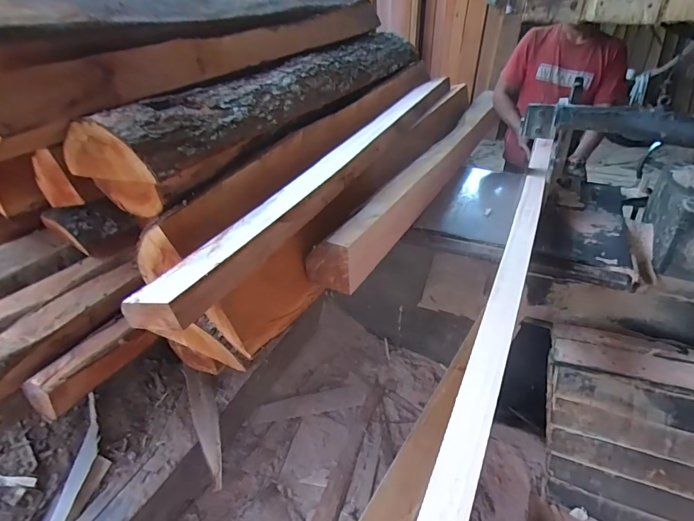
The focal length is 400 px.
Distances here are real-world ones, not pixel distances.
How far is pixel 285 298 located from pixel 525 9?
0.880 m

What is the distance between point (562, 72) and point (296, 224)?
5.037 ft

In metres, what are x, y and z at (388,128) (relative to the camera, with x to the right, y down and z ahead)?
(0.157, -0.498, 1.523)

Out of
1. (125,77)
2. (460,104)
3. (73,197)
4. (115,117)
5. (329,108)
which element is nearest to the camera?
(115,117)

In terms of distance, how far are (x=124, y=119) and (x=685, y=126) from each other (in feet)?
4.375

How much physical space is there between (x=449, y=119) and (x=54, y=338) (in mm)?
1967

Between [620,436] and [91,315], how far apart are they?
5.517ft

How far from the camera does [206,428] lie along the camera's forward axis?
4.218 ft

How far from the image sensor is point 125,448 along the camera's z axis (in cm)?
125.5

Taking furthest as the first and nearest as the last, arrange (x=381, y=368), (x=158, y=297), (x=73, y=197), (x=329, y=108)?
(x=381, y=368), (x=329, y=108), (x=73, y=197), (x=158, y=297)

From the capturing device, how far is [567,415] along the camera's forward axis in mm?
1335

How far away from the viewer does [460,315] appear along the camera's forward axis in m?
1.630

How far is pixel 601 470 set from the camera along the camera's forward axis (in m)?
1.365

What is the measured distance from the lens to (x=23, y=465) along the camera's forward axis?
3.889ft

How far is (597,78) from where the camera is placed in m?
1.756

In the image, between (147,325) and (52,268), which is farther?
(52,268)

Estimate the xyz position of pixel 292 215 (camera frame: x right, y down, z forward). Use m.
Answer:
(-0.136, -0.110, 1.005)

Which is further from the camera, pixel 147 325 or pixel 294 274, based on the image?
pixel 294 274

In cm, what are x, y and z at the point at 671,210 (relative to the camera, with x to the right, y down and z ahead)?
(103.2, -15.9, 128.5)

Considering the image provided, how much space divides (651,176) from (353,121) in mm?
1219

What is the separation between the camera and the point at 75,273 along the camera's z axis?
1.304 metres

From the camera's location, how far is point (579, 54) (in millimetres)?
1758

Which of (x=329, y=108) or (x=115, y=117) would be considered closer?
(x=115, y=117)
